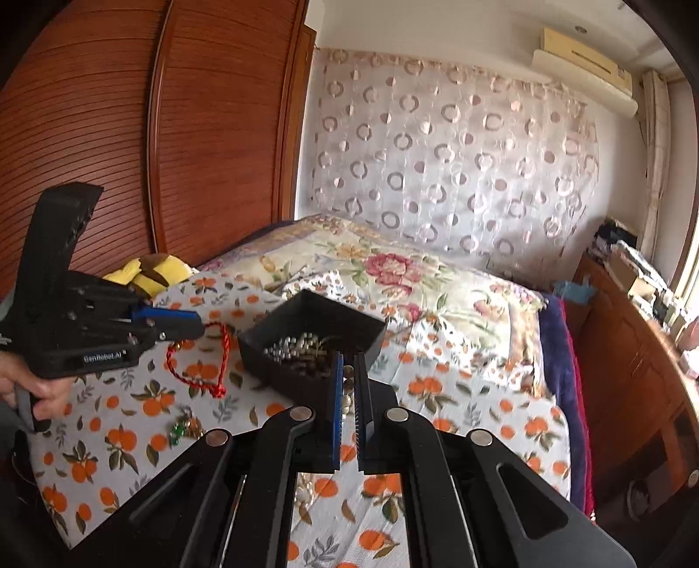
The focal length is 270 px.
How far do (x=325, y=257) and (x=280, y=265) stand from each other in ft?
0.772

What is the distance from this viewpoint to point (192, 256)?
952mm

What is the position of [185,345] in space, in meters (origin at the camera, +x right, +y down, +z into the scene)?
(-0.221, 0.069, 0.315)

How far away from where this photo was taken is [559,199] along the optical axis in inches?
54.78

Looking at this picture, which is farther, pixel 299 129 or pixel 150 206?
pixel 299 129

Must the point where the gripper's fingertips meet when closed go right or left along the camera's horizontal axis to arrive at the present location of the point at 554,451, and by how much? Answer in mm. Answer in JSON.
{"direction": "right", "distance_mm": 260}

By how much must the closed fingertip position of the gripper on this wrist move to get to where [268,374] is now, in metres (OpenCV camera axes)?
(-0.086, 0.049, 0.142)

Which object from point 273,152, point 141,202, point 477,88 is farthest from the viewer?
point 477,88

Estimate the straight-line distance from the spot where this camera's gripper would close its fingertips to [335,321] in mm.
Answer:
222

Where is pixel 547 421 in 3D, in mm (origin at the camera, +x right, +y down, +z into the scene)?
(270, 172, 260)

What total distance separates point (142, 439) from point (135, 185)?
83.1cm

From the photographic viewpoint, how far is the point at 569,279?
157.5 cm

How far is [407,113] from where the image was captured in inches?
64.14

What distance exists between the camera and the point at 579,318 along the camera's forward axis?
125.5 cm

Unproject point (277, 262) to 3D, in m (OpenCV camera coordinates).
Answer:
(-0.269, -0.121, 0.995)

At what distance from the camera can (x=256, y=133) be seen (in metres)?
1.005

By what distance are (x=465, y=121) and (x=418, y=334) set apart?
1.706 meters

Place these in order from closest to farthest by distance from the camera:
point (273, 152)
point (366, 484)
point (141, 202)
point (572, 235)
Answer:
point (366, 484) < point (141, 202) < point (273, 152) < point (572, 235)

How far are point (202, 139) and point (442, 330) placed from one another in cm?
103.8

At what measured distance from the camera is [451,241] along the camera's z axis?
1950 millimetres

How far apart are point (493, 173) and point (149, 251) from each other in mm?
2058

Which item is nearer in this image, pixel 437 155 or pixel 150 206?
pixel 150 206

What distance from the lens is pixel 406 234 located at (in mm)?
2083

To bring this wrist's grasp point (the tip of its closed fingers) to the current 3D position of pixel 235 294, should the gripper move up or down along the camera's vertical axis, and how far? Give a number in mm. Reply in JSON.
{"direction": "up", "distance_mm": 37}

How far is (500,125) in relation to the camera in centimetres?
138.2

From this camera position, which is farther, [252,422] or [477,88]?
[477,88]

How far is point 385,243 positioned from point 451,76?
1411 mm
